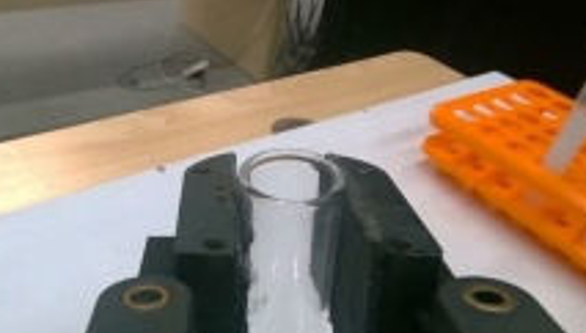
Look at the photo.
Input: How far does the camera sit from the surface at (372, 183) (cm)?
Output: 10.0 cm.
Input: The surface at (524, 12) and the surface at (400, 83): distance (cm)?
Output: 74.1 cm.
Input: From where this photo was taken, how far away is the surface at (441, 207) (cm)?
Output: 41.9 cm.
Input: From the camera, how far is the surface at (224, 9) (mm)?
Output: 2052 mm.
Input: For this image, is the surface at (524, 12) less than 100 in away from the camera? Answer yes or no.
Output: Yes.
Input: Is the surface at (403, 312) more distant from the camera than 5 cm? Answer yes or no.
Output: Yes.
